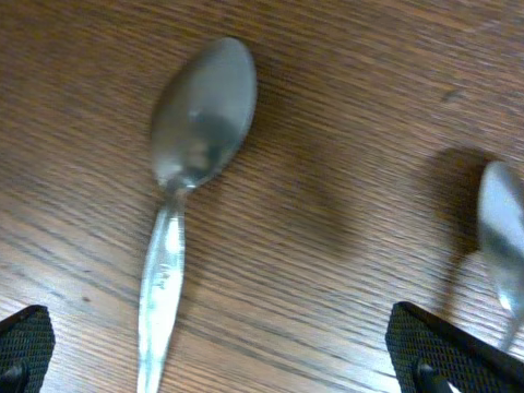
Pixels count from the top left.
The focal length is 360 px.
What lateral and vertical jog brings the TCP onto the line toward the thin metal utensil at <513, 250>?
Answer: 3.2 inches to the right, 0.7 inches up
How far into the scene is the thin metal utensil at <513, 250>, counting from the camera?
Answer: roughly 3.8 inches
